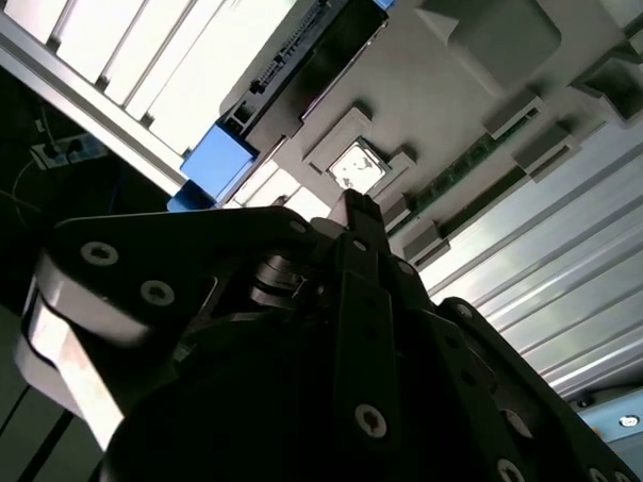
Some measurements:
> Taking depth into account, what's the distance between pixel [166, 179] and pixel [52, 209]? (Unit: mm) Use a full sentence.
The direct distance between pixel [166, 179] and pixel [52, 209] works out to 1176 millimetres.
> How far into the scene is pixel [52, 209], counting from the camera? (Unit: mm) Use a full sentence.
The picture puts pixel [52, 209] at a depth of 1284 millimetres.
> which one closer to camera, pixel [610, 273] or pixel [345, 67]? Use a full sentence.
Between pixel [610, 273] and pixel [345, 67], the one closer to the camera is pixel [345, 67].
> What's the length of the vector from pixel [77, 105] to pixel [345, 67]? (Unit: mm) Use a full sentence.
The estimated distance from pixel [345, 67] to pixel [77, 105] is 262 millimetres.
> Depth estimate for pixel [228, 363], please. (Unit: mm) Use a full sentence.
Pixel [228, 363] lies at roughly 74 millimetres from the camera.
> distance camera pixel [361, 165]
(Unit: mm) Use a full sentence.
The distance from the camera to pixel [361, 165] comes out to 312 millimetres.
